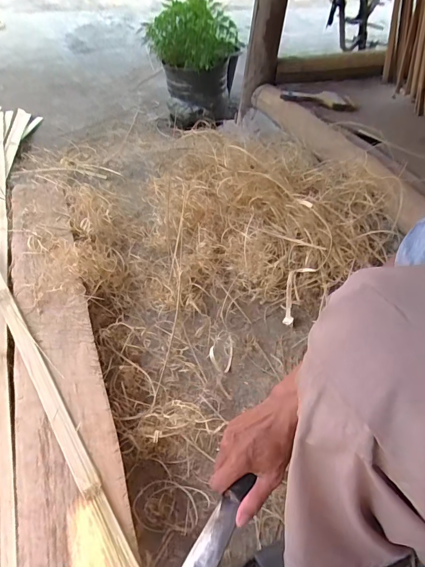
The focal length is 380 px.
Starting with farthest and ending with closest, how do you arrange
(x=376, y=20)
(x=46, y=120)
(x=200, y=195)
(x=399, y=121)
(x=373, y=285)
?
(x=46, y=120), (x=376, y=20), (x=399, y=121), (x=200, y=195), (x=373, y=285)

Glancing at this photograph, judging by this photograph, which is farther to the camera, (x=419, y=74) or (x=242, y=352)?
(x=419, y=74)

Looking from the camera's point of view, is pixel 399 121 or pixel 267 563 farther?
pixel 399 121

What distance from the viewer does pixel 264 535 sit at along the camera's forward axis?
0.52m

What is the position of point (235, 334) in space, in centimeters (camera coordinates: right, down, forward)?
(4.5, 9.9, 73.0)

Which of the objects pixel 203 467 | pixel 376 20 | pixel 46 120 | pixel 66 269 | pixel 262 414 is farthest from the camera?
pixel 46 120

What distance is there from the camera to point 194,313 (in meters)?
0.78

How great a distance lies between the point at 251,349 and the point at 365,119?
0.85 meters

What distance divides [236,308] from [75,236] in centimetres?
37.2

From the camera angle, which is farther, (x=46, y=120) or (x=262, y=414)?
(x=46, y=120)

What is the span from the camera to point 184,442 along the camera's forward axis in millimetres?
598

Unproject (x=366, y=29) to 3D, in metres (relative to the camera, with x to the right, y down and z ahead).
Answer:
(0.519, -0.856, 1.321)

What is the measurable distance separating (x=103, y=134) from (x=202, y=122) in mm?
378

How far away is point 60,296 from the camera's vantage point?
0.68 meters

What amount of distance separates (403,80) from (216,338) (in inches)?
43.14

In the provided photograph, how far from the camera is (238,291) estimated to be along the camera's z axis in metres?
0.83

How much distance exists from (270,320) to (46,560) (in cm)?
53.9

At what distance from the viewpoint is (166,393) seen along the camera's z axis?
648 millimetres

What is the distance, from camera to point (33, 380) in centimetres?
56.4

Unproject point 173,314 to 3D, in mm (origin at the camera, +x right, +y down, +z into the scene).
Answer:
(-82, 64, 789)

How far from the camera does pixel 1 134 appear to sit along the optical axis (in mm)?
1230

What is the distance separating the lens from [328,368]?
19.5 centimetres

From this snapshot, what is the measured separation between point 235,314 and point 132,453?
32.4 cm
